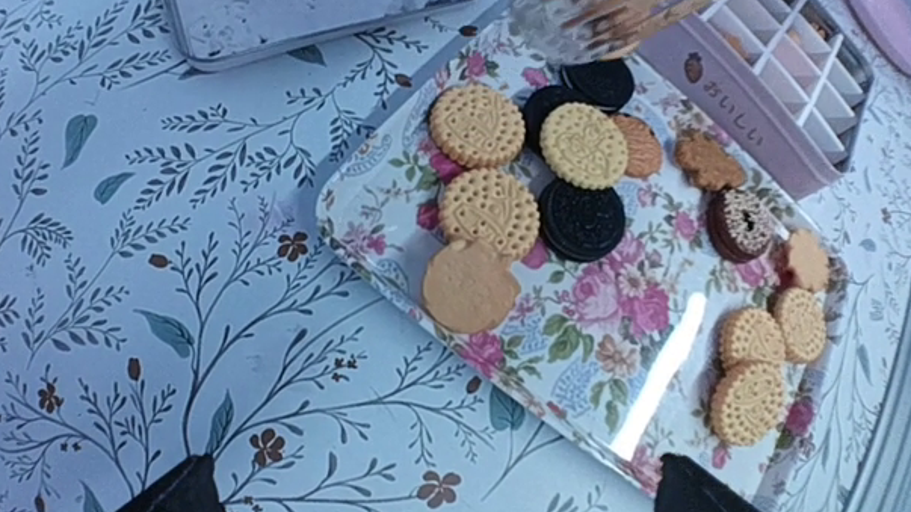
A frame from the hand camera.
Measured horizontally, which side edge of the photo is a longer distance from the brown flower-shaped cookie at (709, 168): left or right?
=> Left
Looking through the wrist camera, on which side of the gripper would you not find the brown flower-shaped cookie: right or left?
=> Left
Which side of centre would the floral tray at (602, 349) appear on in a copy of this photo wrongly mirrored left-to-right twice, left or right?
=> Right
